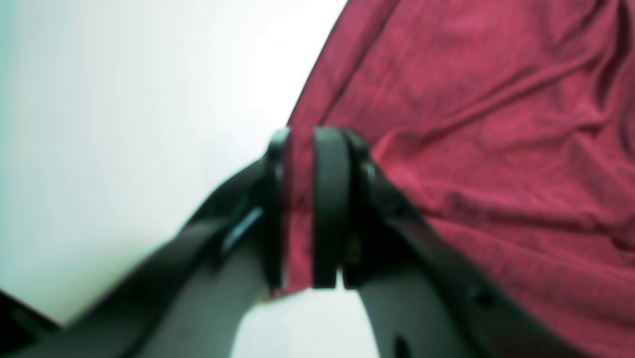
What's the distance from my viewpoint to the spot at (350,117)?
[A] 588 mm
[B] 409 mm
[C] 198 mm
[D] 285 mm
C
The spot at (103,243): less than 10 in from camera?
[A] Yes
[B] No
A
